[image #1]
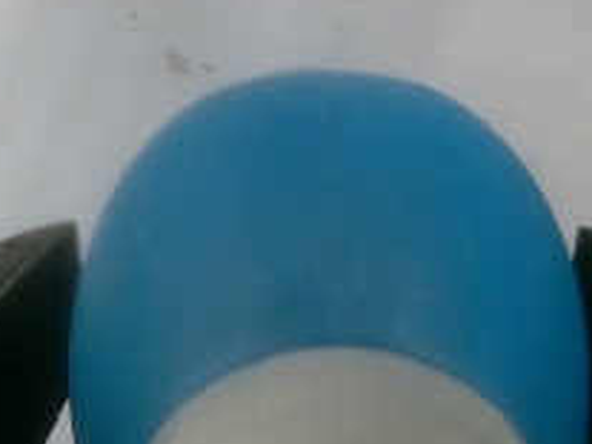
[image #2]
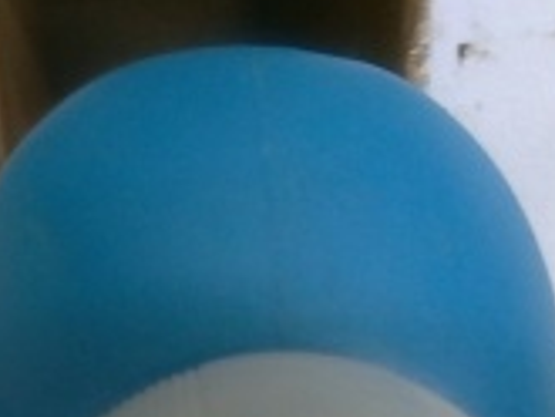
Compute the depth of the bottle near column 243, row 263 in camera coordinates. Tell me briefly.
8.0 cm, roughly.
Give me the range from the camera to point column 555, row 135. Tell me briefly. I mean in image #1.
Depth: 21.4 cm.
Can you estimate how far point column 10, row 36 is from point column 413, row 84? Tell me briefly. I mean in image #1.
About 13.5 cm.
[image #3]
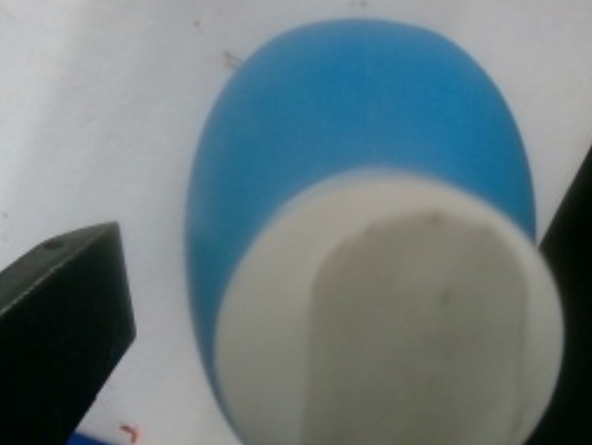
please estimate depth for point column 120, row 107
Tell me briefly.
Somewhere near 22.7 cm.
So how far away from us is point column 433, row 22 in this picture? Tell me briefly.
21.6 cm from the camera.
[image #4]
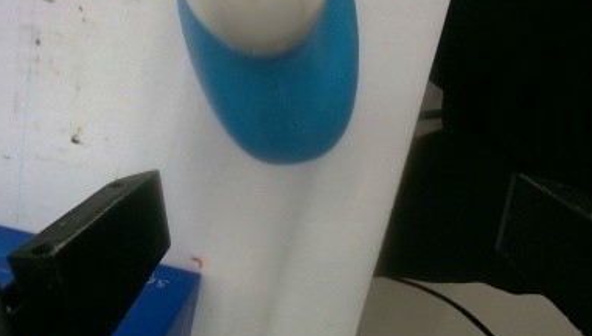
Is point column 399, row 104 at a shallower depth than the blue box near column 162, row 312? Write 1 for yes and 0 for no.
0
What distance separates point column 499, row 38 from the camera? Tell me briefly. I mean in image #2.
Maybe 34.9 cm.
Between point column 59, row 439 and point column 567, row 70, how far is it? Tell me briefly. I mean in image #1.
Somewhere around 22.9 cm.
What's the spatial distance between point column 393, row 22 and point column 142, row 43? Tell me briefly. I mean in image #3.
Roughly 10.8 cm in a straight line.
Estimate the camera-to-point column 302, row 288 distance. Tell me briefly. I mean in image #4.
I'd estimate 28.2 cm.
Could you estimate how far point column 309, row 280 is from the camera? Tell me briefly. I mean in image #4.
About 28.1 cm.
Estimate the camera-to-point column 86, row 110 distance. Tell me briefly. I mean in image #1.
The camera is 21.1 cm from point column 86, row 110.
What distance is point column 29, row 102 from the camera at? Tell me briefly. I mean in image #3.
It's 22.8 cm away.
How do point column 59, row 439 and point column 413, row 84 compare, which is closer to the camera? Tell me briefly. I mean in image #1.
Looks like point column 413, row 84.
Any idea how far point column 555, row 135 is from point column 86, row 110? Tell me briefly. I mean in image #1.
It comes to 16.0 cm.
